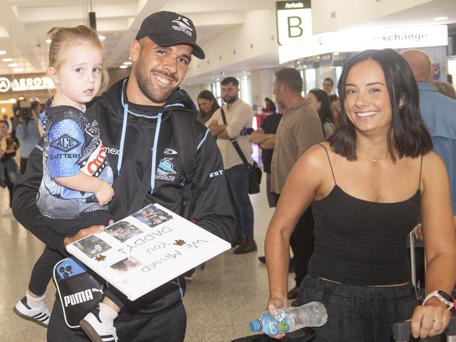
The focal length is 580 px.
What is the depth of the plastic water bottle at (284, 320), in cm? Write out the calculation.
Opposite edges: (250, 327), (327, 312)
Physical span ≈ 24.8 cm
Span in the image = √((327 - 250)² + (327 - 312)²) = 78 px
Depth = focal length · physical span / span in the image = 580 · 24.8 / 78 = 184.4 cm
